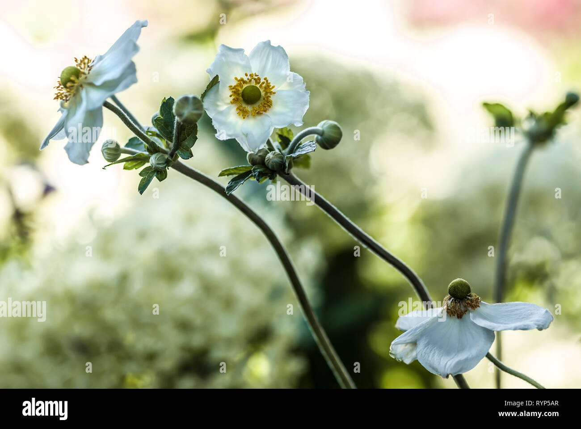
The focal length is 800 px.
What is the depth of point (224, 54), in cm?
33.5
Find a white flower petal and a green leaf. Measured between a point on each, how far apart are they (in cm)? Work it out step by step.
White flower petal: at (511, 316), depth ≈ 32.8 cm
Green leaf: at (131, 158), depth ≈ 33.6 cm
Gap in the image plane ≈ 17.0 cm
Depth gap = 33.6 - 32.8 = 0.8 cm
Total distance = √(gap in the image plane² + depth gap²) = √(17.0² + 0.8²) = 17.0 cm
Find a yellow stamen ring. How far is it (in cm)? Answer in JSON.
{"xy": [73, 78], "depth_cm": 33.4}
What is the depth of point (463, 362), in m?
0.319
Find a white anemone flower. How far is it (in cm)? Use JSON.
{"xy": [460, 330], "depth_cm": 33.4}
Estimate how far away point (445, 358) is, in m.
0.324
